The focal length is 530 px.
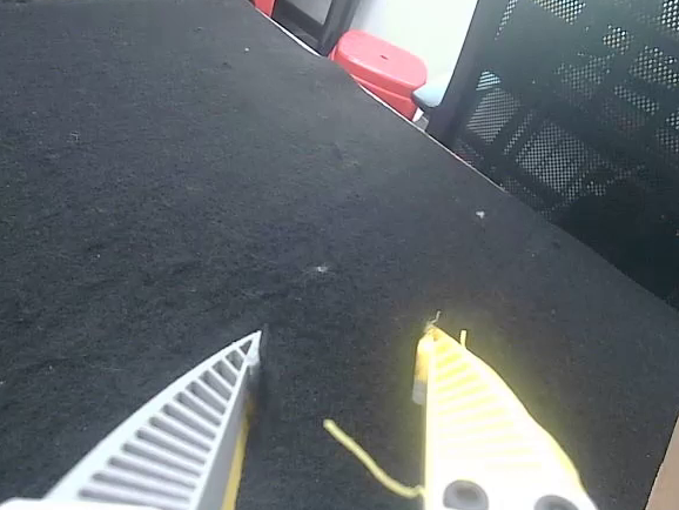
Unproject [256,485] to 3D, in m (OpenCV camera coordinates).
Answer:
(-0.031, 0.087, 0.203)

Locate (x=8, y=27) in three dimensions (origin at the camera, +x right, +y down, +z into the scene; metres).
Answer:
(-0.211, -0.145, 0.332)

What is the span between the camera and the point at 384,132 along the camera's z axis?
0.418m

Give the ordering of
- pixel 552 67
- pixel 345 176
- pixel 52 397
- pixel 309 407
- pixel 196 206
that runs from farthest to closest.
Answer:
1. pixel 552 67
2. pixel 345 176
3. pixel 196 206
4. pixel 309 407
5. pixel 52 397

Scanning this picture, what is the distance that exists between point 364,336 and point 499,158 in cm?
38.0

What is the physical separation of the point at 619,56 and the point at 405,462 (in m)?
0.421

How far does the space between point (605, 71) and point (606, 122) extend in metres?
0.049

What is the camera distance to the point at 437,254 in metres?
0.340

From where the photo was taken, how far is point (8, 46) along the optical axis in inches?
12.57

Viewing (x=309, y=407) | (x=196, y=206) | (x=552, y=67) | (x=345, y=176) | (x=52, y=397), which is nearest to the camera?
(x=52, y=397)

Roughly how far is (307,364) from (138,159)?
151 millimetres

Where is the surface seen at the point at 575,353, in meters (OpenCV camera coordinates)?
(0.141, 0.059, 0.327)

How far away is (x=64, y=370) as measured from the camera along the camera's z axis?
0.203m

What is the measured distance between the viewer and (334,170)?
35.8 centimetres

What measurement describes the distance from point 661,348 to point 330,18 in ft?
4.952

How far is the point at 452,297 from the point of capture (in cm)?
31.7

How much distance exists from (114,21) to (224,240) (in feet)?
0.711

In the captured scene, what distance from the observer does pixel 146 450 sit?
85mm

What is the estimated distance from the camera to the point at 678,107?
0.477 meters

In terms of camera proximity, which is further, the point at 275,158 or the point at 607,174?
the point at 607,174

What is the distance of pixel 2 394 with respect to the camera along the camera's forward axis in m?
0.189

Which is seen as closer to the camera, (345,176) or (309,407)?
(309,407)

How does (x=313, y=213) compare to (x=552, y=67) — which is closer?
(x=313, y=213)
